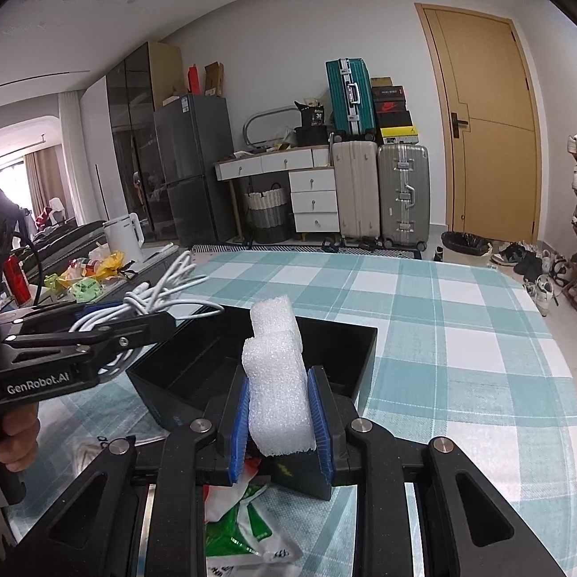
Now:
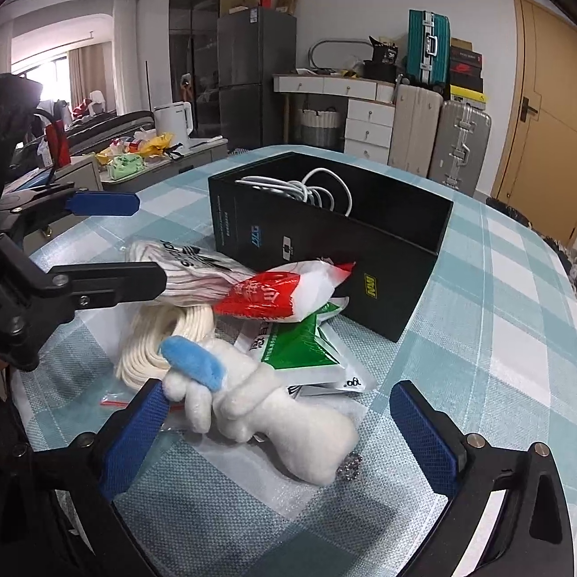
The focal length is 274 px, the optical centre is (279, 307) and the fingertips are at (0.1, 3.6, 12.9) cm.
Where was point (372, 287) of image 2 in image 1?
[286, 470]
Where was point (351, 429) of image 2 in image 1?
out of view
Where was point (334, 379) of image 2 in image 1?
[257, 561]
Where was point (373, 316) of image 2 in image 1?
[300, 484]
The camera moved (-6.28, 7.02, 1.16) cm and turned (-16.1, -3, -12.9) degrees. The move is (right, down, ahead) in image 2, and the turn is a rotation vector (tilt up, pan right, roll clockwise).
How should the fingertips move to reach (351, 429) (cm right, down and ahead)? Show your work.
Same point in image 1: out of view, so can't triangulate
Depth by eye ≈ 11.2 cm
Right of the camera ≈ 3.2 cm
Down from the camera ≈ 5.5 cm
From the fingertips = (right, down, depth) - fingertips = (3.2, 5.5, 11.2) - (0.1, 3.6, 12.9) = (3.1, 1.9, -1.7) cm
Would closing now pinch that exact spot? maybe
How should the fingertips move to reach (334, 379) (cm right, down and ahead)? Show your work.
Same point in image 1: (257, 561)
Lens distortion: too large to triangulate
Depth by eye ≈ 12.9 cm
Right of the camera ≈ 2.7 cm
Down from the camera ≈ 3.5 cm
From the fingertips = (right, down, depth) - fingertips = (2.7, 3.5, 12.9) - (0.1, 3.6, 12.9) = (2.6, -0.1, 0.0) cm
Would closing now pinch that exact spot? maybe
